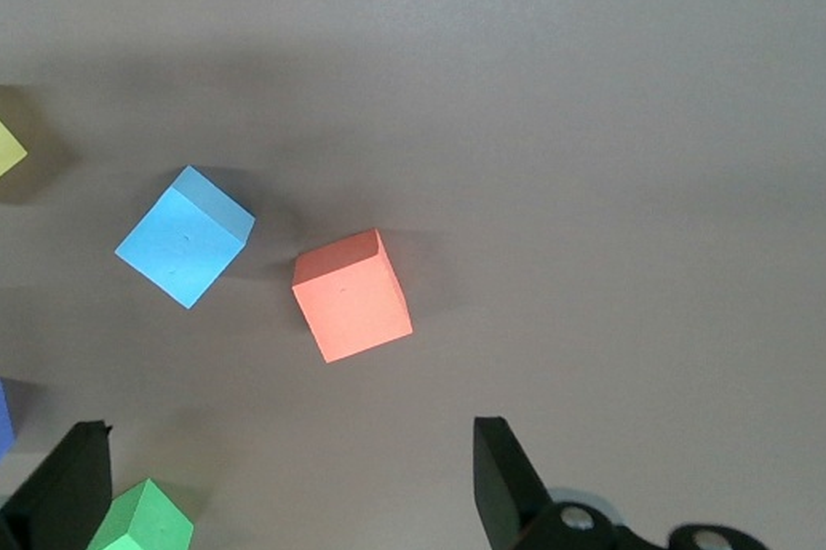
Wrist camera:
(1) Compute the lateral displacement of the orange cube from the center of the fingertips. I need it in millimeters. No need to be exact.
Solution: 26mm to the right, more or less.
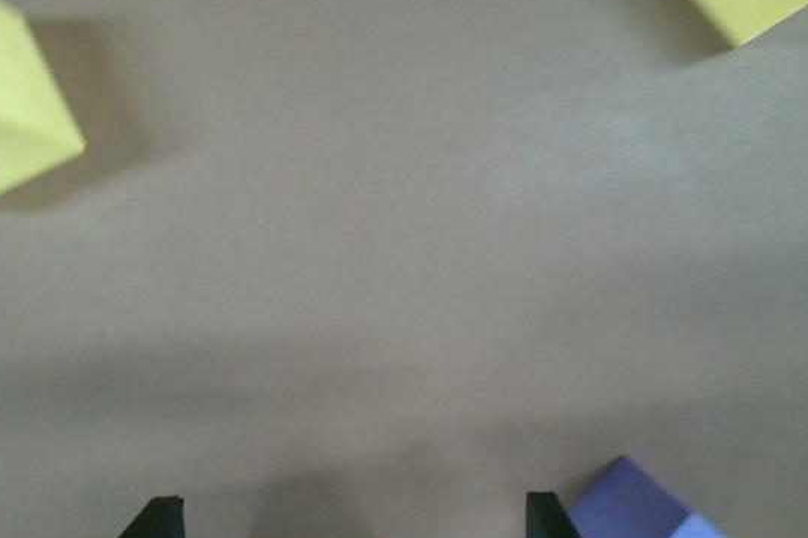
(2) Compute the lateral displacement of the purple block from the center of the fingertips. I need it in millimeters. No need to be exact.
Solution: 103mm to the right, more or less.
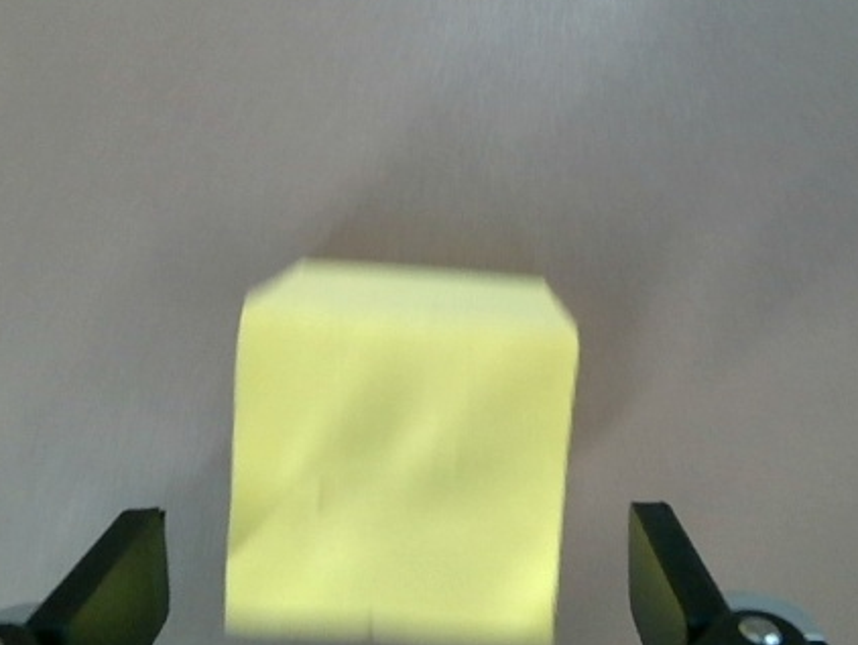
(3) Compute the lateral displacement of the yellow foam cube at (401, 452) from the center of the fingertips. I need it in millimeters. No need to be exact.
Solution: 2mm to the right, more or less.
